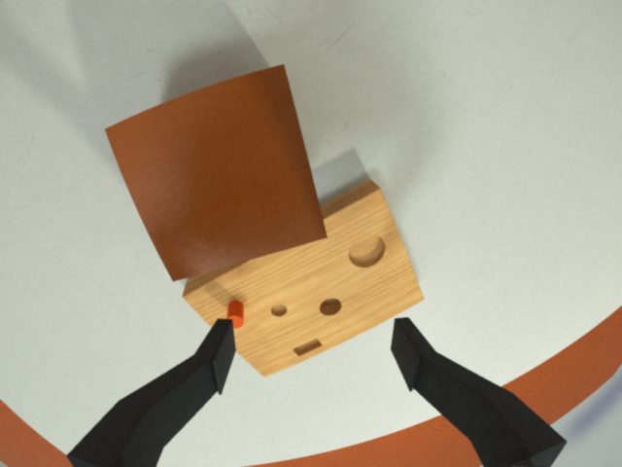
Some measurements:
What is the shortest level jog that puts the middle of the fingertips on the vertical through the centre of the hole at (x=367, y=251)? ~4.0 centimetres
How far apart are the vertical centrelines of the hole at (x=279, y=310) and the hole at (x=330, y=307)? ~3.1 centimetres
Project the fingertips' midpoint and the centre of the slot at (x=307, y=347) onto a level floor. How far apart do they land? ~5.4 centimetres
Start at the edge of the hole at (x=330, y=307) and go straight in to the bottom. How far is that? ~1.0 centimetres
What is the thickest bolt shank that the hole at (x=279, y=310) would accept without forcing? ~0.9 centimetres
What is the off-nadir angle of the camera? ~28°
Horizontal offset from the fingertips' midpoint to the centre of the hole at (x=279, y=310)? ~2.3 centimetres
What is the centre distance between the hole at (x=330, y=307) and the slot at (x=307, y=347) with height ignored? ~3.6 centimetres
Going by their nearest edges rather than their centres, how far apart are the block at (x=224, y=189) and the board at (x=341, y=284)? ~1.5 centimetres
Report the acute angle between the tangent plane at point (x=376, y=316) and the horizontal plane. ~0°
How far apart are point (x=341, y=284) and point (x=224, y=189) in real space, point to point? ~10.1 centimetres
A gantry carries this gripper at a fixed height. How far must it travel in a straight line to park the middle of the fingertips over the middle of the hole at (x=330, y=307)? ~2.7 centimetres
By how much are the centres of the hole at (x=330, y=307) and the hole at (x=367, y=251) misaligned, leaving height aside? ~4.1 centimetres
